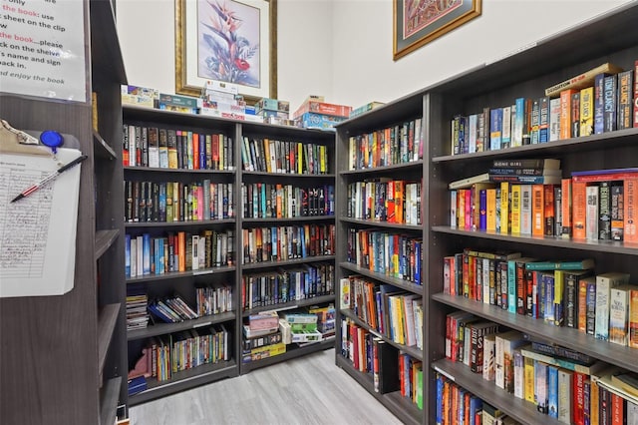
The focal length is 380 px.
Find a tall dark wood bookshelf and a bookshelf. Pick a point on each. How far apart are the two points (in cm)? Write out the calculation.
Tall dark wood bookshelf: pixel (233, 224), depth ≈ 253.6 cm
Bookshelf: pixel (386, 228), depth ≈ 241.1 cm
Difference in the image plane ≈ 100.0 cm
Depth difference = 253.6 - 241.1 = 12.5 cm
Total distance = √(difference in the image plane² + depth difference²) = √(100.0² + 12.5²) = 100.8 cm
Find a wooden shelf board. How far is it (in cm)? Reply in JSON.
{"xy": [176, 171], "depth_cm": 225.9}
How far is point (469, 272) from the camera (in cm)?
177.2
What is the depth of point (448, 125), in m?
1.834
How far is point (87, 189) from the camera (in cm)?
109.4
